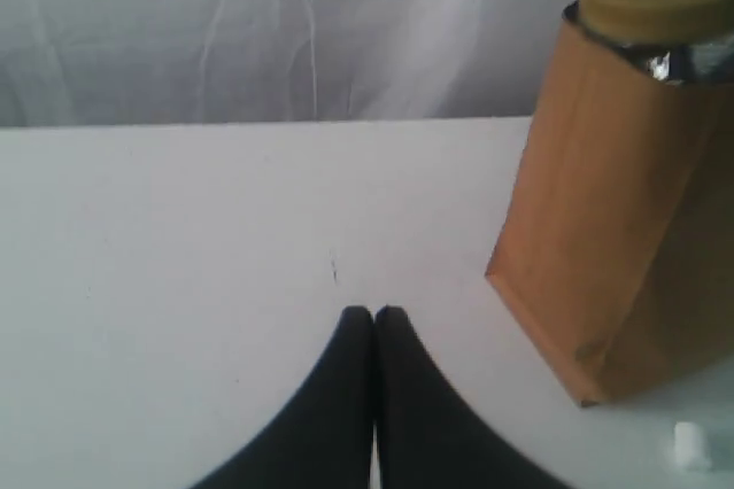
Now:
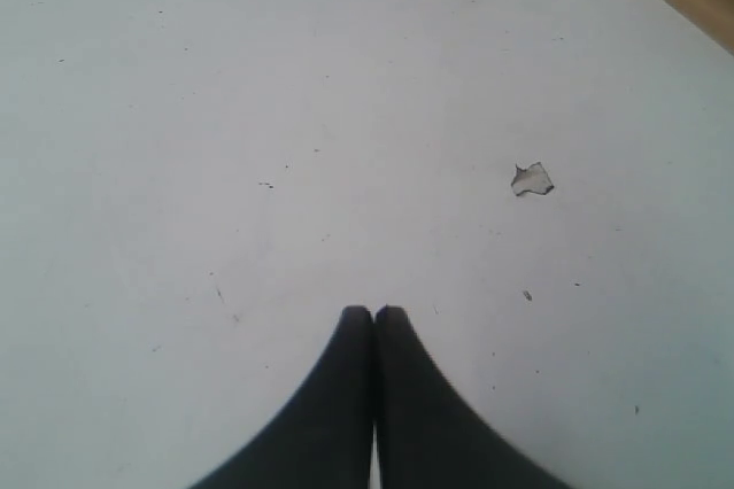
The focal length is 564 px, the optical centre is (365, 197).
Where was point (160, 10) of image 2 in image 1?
[87, 288]
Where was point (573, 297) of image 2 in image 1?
out of view
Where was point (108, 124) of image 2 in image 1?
[25, 427]
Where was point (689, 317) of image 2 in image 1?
out of view
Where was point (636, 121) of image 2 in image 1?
hidden
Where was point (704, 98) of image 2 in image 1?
[533, 424]
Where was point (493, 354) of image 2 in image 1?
out of view
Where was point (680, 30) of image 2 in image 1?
[519, 349]
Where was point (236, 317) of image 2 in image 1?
out of view
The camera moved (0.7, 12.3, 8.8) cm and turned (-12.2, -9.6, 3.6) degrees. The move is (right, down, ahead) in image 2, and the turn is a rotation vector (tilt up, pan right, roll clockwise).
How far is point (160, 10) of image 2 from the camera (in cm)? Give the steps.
Match in image 1: (87, 288)
Lens distortion: small
With the camera's turn undone = (87, 288) rotated by (12.2, 9.6, -3.6) degrees = (202, 178)
Parallax in y = 178 − 10 = 168 px
Pixels from centre = 178 − 197 = -19 px
Depth = (focal length × move down − pixels from centre × move ahead) ÷ parallax = (564 × 12.3 − (-19) × 8.8) ÷ 168 = (6937.2 − (-167.2)) ÷ 168 = 7104.4 ÷ 168 = 42.3 cm
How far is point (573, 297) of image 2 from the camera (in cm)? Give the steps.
Match in image 1: out of view, so can't triangulate
Depth by eye ≈ 24.9 cm
